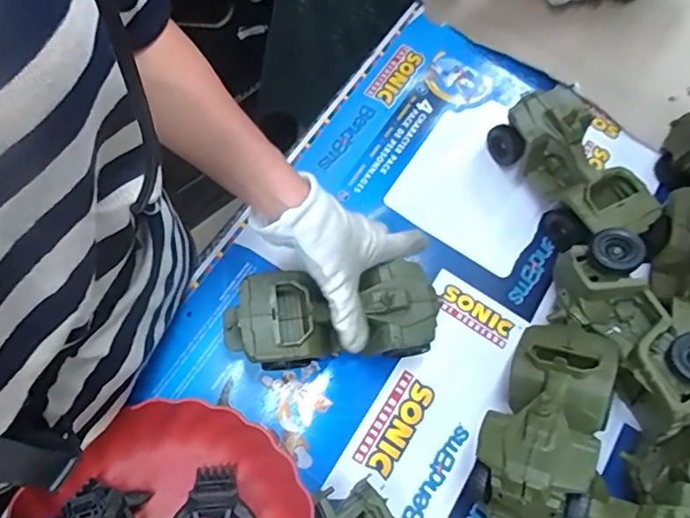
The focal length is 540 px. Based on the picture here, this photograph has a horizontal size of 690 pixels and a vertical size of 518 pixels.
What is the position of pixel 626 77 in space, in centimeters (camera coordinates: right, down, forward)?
(34.7, -22.5, 70.9)

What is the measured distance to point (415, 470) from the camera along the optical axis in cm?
49.8

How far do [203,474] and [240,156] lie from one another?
0.893ft

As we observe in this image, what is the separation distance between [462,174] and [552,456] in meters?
0.353

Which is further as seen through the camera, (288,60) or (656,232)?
(288,60)

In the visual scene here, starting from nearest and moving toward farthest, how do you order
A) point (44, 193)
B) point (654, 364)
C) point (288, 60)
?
point (44, 193) < point (654, 364) < point (288, 60)

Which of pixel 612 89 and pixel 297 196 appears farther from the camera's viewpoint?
pixel 612 89

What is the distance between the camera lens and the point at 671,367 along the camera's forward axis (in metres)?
0.459

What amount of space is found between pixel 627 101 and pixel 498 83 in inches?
6.40

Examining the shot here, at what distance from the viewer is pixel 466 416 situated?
520 mm

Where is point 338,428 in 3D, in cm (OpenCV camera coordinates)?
(-0.7, 15.8, 50.3)

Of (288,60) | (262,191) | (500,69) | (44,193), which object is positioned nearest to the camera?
(44,193)

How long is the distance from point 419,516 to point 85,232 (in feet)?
1.256

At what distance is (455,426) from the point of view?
0.515 metres

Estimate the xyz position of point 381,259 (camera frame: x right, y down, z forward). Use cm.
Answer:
(3.0, 0.0, 47.3)

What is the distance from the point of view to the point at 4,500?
39.1 cm

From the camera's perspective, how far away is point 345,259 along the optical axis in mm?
438

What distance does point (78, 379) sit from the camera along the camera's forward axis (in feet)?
1.114

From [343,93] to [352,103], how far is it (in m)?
0.016

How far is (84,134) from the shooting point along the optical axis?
22.6 cm

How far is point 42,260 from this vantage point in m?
0.239

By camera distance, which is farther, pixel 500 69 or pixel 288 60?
pixel 288 60

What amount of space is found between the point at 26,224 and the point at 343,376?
0.361 m
